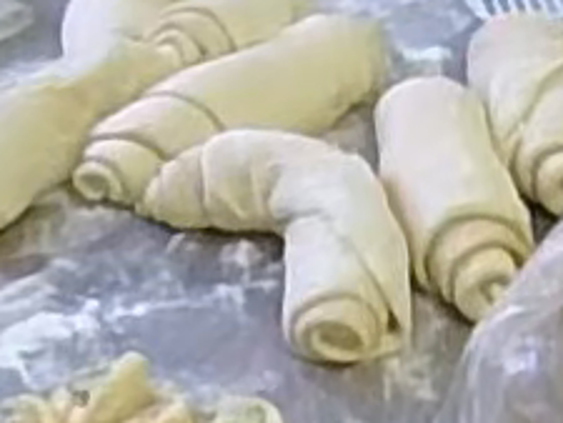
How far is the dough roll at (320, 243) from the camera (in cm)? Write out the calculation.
Edges: (186, 150), (401, 344)
True span: about 15.8 cm
Apparent span = sqrt((401 - 186)^2 + (344 - 150)^2) = 290 px
Focal length: about 1440 px
Depth = focal length * true span / apparent span = 1440 * 15.8 / 290 = 78.5 cm
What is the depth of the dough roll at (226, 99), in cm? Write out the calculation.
Edges: (71, 181), (385, 44)
True span: about 21.2 cm
Apparent span = sqrt((385 - 71)^2 + (181 - 44)^2) = 343 px
Depth = focal length * true span / apparent span = 1440 * 21.2 / 343 = 89.0 cm
